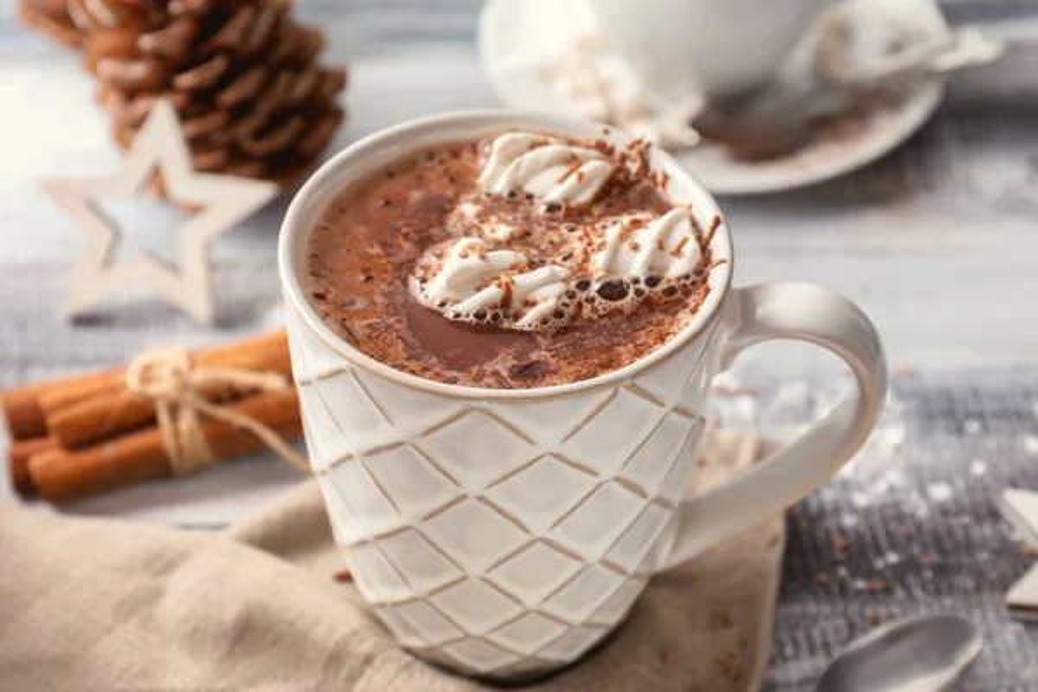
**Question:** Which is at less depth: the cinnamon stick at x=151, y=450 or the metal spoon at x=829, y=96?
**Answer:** cinnamon stick

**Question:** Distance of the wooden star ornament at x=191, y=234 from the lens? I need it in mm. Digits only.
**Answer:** 546

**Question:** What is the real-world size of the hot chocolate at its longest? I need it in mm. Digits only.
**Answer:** 78

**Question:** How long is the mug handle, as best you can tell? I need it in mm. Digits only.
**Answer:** 65

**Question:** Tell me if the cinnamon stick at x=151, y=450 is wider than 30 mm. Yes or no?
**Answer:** no

